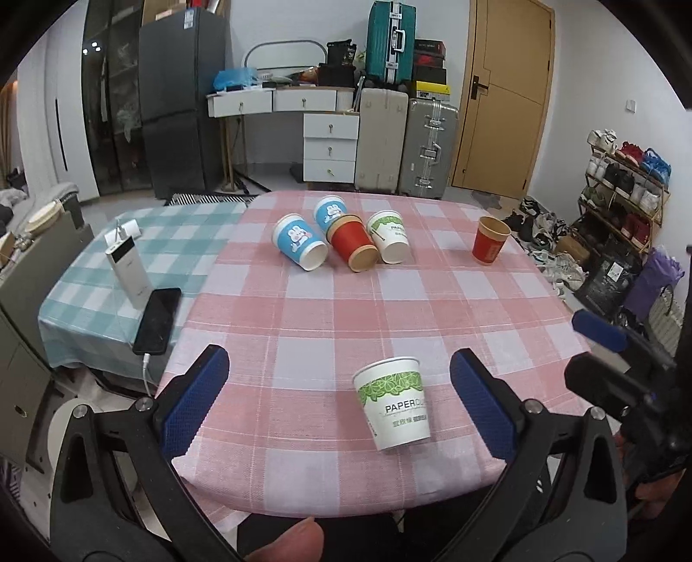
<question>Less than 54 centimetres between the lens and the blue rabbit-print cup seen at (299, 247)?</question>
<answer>Yes.</answer>
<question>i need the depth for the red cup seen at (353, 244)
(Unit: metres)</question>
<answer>0.437</answer>
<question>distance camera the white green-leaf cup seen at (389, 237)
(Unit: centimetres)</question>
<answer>45.9</answer>
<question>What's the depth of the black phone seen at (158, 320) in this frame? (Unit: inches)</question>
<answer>16.9</answer>
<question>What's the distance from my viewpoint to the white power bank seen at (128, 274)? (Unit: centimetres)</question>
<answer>41.8</answer>
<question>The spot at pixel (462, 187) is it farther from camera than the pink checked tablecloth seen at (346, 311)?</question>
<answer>Yes.</answer>
